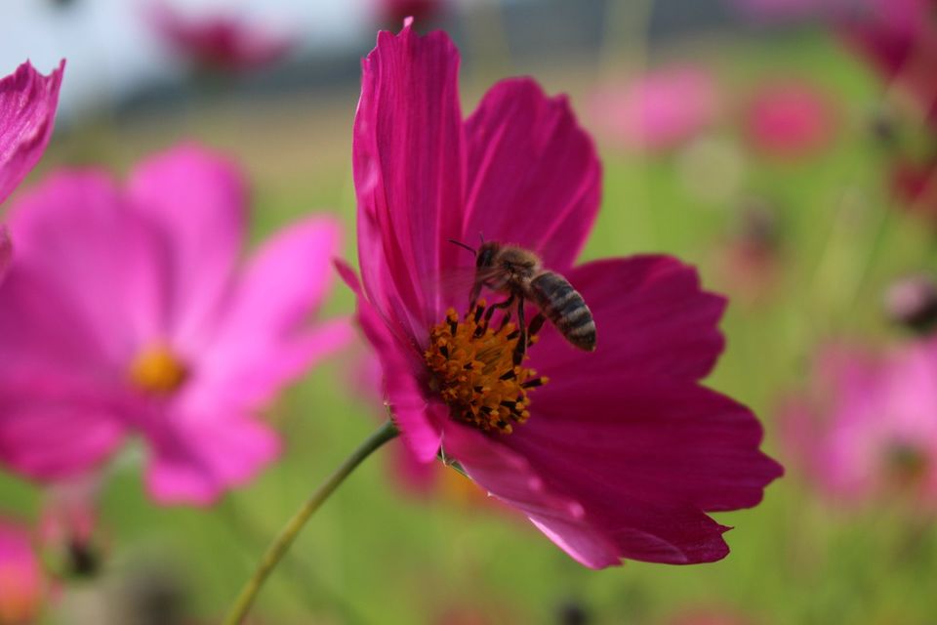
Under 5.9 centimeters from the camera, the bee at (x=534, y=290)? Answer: No.
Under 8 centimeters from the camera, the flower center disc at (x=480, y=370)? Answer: No.
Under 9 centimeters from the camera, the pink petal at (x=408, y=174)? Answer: No.
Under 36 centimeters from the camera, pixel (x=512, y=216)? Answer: Yes.
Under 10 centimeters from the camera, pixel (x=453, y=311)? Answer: No.
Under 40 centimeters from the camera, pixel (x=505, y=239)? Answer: Yes.
